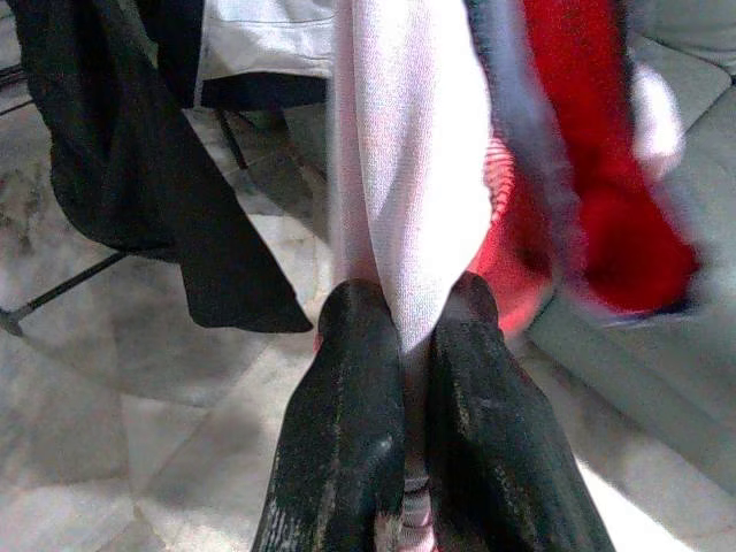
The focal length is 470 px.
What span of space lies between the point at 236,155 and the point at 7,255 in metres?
0.503

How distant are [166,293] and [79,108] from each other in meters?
0.605

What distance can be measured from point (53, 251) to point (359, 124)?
3.551 feet

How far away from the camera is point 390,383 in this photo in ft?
0.214

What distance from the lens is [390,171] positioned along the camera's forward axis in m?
0.077

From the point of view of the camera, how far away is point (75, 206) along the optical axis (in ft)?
1.383

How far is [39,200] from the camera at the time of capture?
101.2 cm

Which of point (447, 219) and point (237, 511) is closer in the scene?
point (447, 219)

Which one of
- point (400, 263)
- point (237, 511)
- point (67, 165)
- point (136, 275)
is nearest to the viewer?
point (400, 263)

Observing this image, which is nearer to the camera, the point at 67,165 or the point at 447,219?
the point at 447,219

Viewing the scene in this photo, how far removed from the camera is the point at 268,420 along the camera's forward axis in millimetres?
782

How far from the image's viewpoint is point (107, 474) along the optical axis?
73.6 cm

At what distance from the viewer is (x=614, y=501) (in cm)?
76.4

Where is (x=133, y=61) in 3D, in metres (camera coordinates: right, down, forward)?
(-0.163, -0.147, 0.321)

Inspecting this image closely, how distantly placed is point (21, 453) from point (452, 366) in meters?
0.941

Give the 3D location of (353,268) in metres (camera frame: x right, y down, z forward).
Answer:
(-0.003, -0.001, 0.087)

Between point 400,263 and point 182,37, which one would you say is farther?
point 182,37

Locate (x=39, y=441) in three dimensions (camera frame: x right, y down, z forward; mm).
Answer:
(-546, 274, 767)

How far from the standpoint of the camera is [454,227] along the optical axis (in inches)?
3.08

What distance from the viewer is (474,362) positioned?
2.61 inches

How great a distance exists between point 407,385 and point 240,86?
0.431 metres

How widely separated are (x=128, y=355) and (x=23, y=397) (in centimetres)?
17.9

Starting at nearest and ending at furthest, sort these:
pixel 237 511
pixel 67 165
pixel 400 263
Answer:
pixel 400 263, pixel 67 165, pixel 237 511
